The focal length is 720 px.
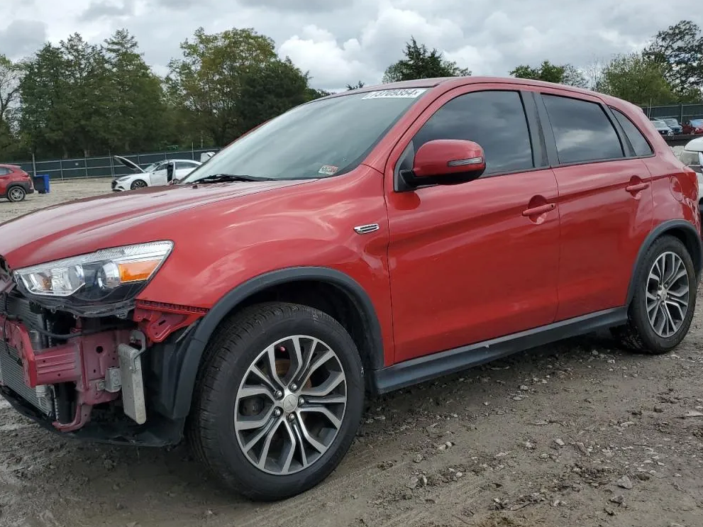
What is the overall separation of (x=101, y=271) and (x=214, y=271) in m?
0.42

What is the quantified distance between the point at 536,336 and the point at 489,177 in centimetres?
95

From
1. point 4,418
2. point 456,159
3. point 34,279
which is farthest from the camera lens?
point 4,418

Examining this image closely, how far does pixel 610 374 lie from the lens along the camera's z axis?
15.1 ft

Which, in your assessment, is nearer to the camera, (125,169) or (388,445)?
(388,445)

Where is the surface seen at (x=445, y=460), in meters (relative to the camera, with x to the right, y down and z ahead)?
(0.45, 0.94, 3.43)

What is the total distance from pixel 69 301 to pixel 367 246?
1289mm

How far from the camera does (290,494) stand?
3071mm

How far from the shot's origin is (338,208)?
10.6ft

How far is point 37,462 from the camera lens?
3565mm

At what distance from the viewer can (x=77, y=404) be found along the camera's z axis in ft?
9.29

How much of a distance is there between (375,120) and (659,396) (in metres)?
2.28

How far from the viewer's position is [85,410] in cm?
281

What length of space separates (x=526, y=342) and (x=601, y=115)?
1690mm

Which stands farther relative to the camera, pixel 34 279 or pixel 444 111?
pixel 444 111

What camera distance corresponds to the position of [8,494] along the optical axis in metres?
3.23

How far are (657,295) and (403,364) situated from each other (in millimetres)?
2265

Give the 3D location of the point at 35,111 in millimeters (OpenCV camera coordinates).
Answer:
(-29903, -14373, 68212)

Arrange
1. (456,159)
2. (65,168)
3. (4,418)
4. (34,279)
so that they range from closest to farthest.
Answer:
(34,279) → (456,159) → (4,418) → (65,168)

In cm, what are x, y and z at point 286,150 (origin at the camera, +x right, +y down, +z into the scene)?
(-35, -61, 391)

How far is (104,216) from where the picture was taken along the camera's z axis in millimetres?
3090

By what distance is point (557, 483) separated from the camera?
3.15 m

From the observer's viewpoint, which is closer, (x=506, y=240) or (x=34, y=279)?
(x=34, y=279)
